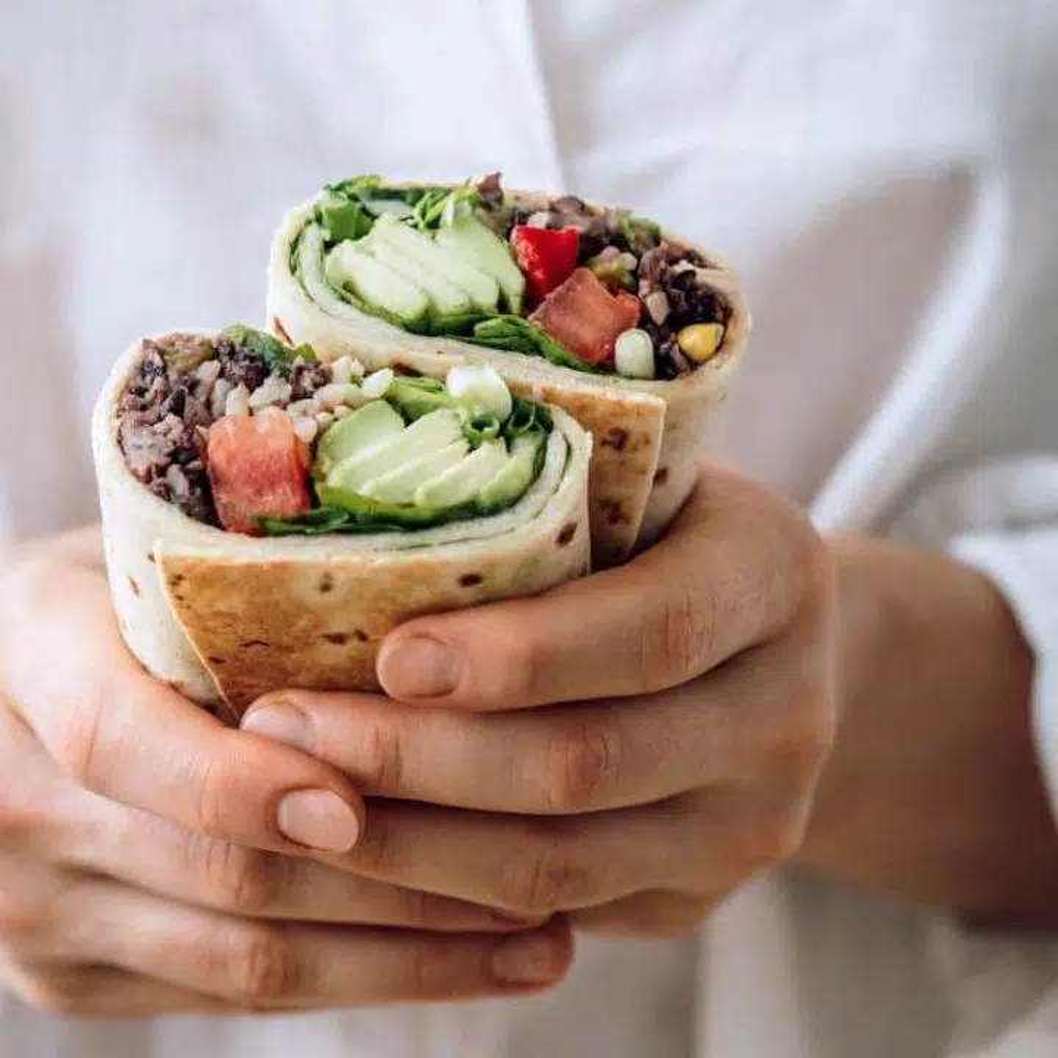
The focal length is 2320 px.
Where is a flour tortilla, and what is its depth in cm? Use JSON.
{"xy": [313, 584], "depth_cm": 35.3}
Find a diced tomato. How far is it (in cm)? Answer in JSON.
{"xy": [256, 469], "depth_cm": 35.4}
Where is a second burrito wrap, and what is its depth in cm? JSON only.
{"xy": [318, 509], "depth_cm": 35.4}
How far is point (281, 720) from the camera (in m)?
0.371
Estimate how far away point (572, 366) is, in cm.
38.2
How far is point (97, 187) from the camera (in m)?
0.490
